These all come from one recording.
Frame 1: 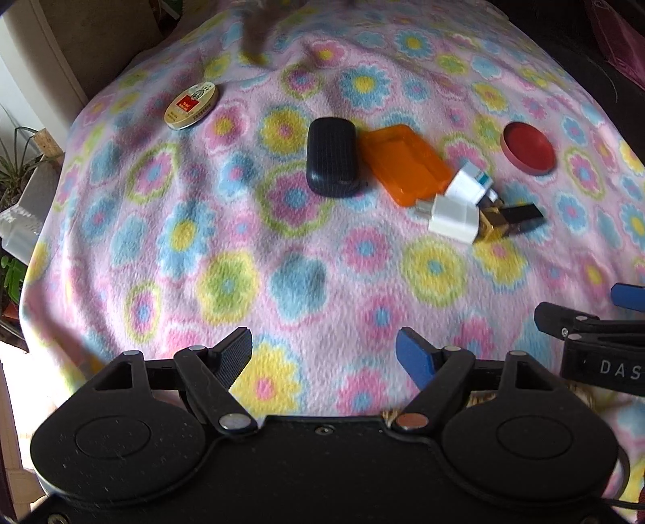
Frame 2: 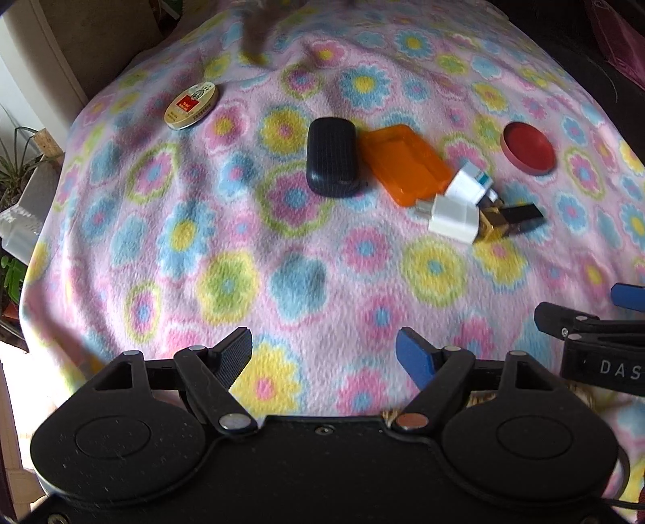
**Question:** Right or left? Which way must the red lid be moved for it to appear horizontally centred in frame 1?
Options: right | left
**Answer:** left

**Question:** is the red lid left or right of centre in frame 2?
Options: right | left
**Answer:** right

